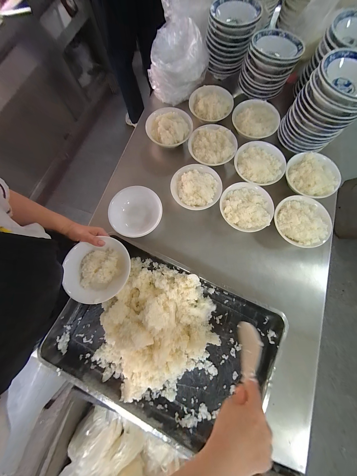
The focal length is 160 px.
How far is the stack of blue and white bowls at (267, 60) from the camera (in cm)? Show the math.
Edges: (284, 30), (251, 98)
True size ≈ 29.1 cm
Apparent size = √((284 - 251)² + (98 - 30)²) = 76 px
Distance from the camera = focal length · true size / apparent size = 160 · 29.1 / 76 = 61.3 cm
